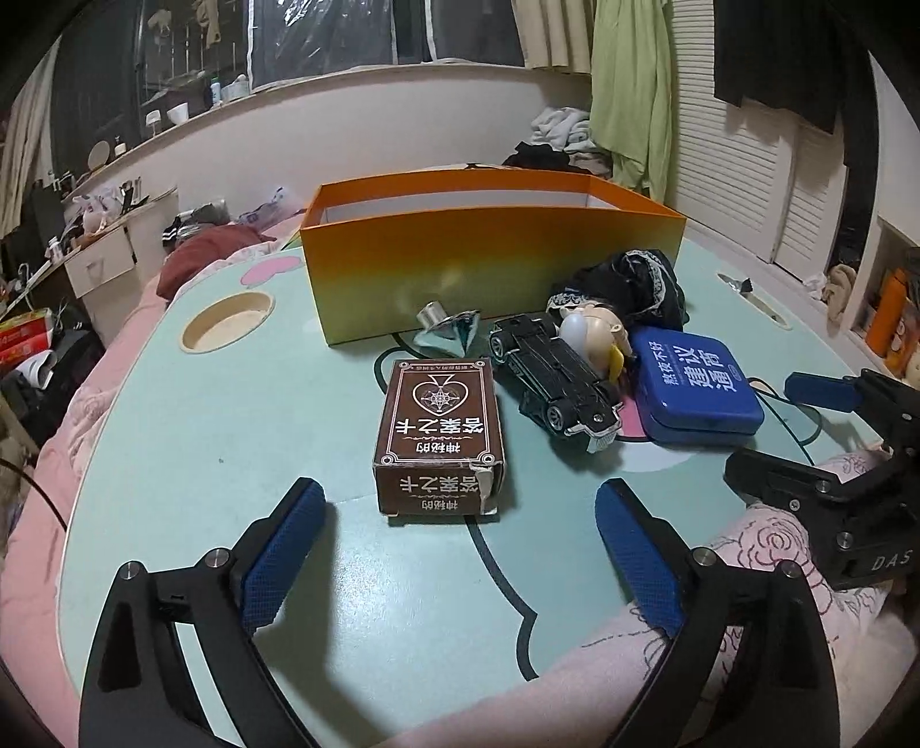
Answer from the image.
(1) width check, the black toy car vs 7.1 cm: is it wider
Answer yes or no.
Solution: No
(2) Is the brown card box at (440,435) or the orange box at (489,259) the nearer one?
Solution: brown card box
(3) Let me know the depth of the mint-green table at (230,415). In centimeters, please. Round it. Number only.
Solution: 15
